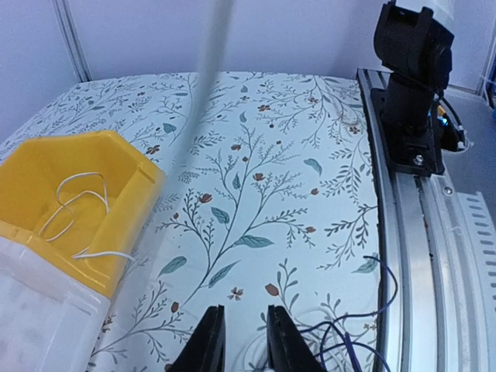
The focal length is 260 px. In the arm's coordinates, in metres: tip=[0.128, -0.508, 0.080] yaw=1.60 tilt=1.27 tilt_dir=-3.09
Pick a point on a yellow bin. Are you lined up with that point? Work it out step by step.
Yellow bin: at (33, 172)
Going straight down, the gripper lands at: (254, 350)
Gap right in the image ≈ -0.241 m
Gap up in the image ≈ 0.142 m
Image right, in the arm's axes = (cos(yaw), sin(yaw)) = (cos(1.60), sin(1.60)) = (-0.029, 1.000)
Image up, in the arm's axes = (-sin(yaw), cos(yaw)) = (-1.000, -0.029)
Move = gap right × image right + gap up × image up = -0.241 × (-0.029, 1.000) + 0.142 × (-1.000, -0.029) = (-0.135, -0.245) m
Target = tip + move = (0.128, -0.508) + (-0.135, -0.245) = (-0.007, -0.753) m
Length of the move = √((-0.135)² + (-0.245)²) = 0.280 m
Lined up (within 0.02 m)? 0.280 ≥ 0.02, so no
